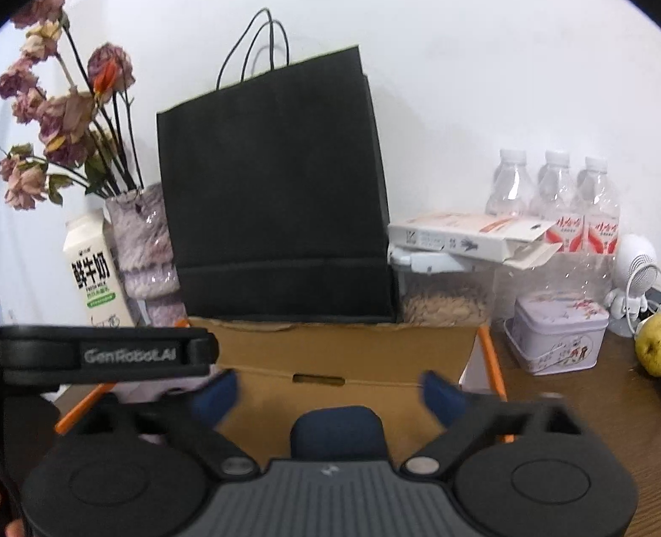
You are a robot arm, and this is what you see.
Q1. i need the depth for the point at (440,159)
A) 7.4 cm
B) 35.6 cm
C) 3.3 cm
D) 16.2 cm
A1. B)

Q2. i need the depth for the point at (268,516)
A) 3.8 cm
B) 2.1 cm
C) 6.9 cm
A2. A)

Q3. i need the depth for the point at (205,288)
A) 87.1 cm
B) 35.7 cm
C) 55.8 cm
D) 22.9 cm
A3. B)

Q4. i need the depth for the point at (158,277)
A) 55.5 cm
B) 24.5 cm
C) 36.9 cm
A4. C)

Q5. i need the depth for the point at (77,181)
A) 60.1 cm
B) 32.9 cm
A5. B)

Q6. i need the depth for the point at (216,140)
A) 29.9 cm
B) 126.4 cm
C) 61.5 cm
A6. A)

